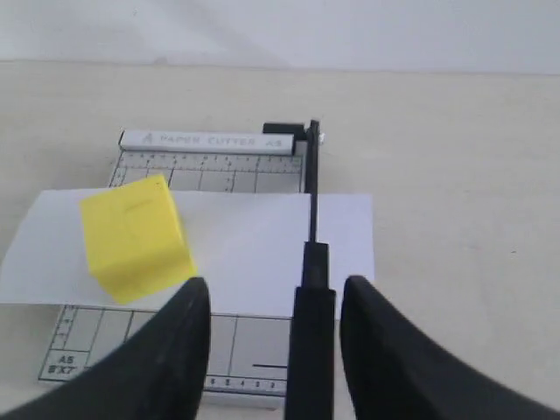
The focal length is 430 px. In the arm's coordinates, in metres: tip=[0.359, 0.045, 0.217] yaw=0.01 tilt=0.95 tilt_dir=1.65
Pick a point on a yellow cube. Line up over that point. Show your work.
Yellow cube: at (136, 248)
Spot straight below the gripper: (296, 415)
Offset right in the image ≈ -0.101 m
Offset up in the image ≈ 0.085 m
Image right, in the arm's axes = (cos(yaw), sin(yaw)) = (cos(0.01), sin(0.01)) = (1.000, 0.010)
Image up, in the arm's axes = (-sin(yaw), cos(yaw)) = (-0.010, 1.000)
Move = offset right * image right + offset up * image up = -0.101 * (1.000, 0.010) + 0.085 * (-0.010, 1.000) = (-0.102, 0.084) m
New position = tip + move = (0.359, 0.045) + (-0.102, 0.084) = (0.257, 0.129) m
Length of the move = sqrt((-0.102)^2 + 0.084^2) = 0.132 m
Lined up already (within 0.02 m)? 0.132 >= 0.02, so no
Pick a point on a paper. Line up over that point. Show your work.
Paper: at (248, 238)
Spot straight below the gripper: (296, 415)
Offset right in the image ≈ -0.037 m
Offset up in the image ≈ 0.122 m
Image right, in the arm's axes = (cos(yaw), sin(yaw)) = (cos(0.01), sin(0.01)) = (1.000, 0.010)
Image up, in the arm's axes = (-sin(yaw), cos(yaw)) = (-0.010, 1.000)
Move = offset right * image right + offset up * image up = -0.037 * (1.000, 0.010) + 0.122 * (-0.010, 1.000) = (-0.038, 0.122) m
New position = tip + move = (0.359, 0.045) + (-0.038, 0.122) = (0.321, 0.167) m
Length of the move = sqrt((-0.038)^2 + 0.122^2) = 0.128 m
Lined up already (within 0.02 m)? 0.128 >= 0.02, so no
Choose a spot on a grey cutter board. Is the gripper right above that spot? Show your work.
Grey cutter board: at (248, 362)
Spot straight below the gripper: (296, 415)
Offset right in the image ≈ -0.032 m
Offset up in the image ≈ 0.026 m
Image right, in the arm's axes = (cos(yaw), sin(yaw)) = (cos(0.01), sin(0.01)) = (1.000, 0.010)
Image up, in the arm's axes = (-sin(yaw), cos(yaw)) = (-0.010, 1.000)
Move = offset right * image right + offset up * image up = -0.032 * (1.000, 0.010) + 0.026 * (-0.010, 1.000) = (-0.032, 0.026) m
New position = tip + move = (0.359, 0.045) + (-0.032, 0.026) = (0.327, 0.071) m
Length of the move = sqrt((-0.032)^2 + 0.026^2) = 0.041 m
Lined up (within 0.02 m)? 0.041 >= 0.02, so no
